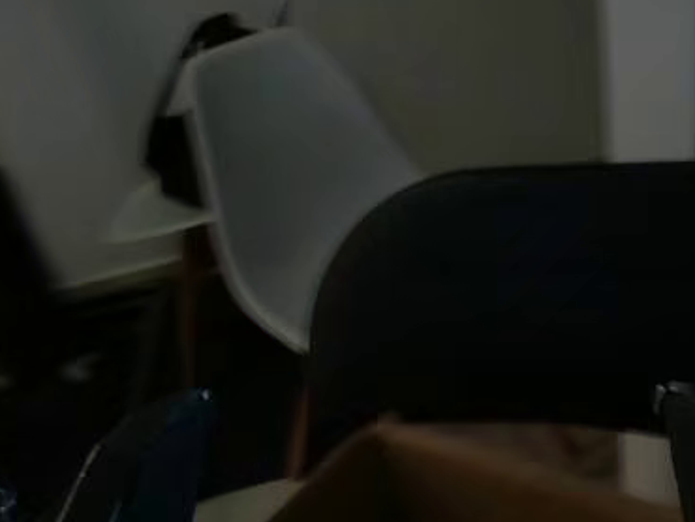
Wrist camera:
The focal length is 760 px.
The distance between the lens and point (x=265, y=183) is 103.5 cm.
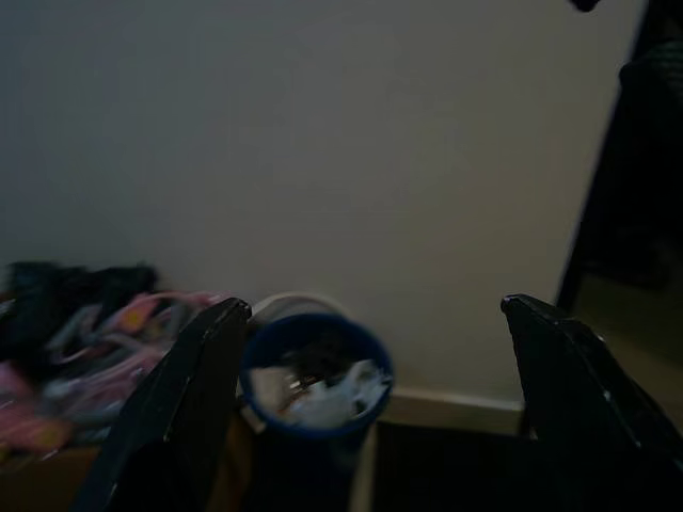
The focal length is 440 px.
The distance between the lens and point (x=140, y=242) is 87.5 cm.
